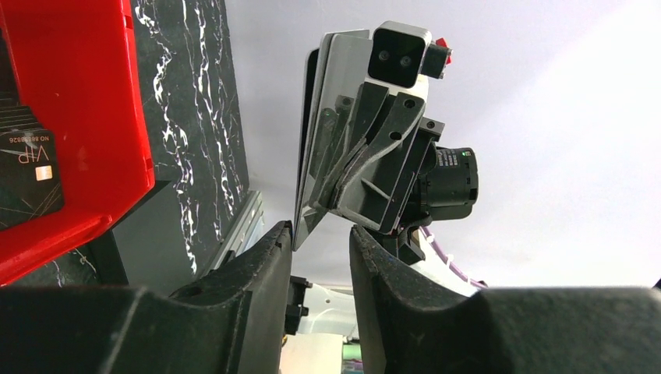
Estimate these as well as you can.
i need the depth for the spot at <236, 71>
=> About 61.2cm from the camera.
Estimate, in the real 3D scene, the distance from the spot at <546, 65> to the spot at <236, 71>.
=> Somewhere around 53.1cm.
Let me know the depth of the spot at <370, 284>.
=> About 8.9cm from the camera.
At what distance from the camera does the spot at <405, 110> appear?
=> The spot at <405, 110> sits about 23.8cm away.
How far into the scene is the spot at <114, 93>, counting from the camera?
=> The spot at <114, 93> sits about 21.0cm away.
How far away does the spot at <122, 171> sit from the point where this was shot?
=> I'd estimate 22.6cm.
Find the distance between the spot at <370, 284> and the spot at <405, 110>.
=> Close to 17.6cm.
